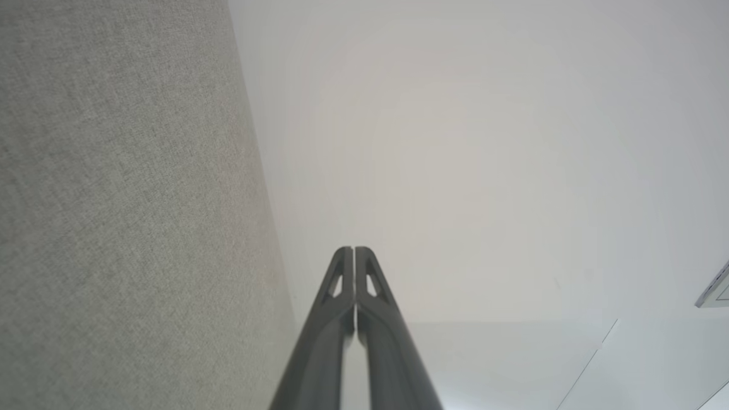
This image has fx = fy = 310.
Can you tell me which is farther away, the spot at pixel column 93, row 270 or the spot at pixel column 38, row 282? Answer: The spot at pixel column 93, row 270.
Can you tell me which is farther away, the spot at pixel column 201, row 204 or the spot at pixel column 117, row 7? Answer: The spot at pixel column 201, row 204.
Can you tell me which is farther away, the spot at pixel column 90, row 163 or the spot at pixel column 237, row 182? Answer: The spot at pixel column 237, row 182.
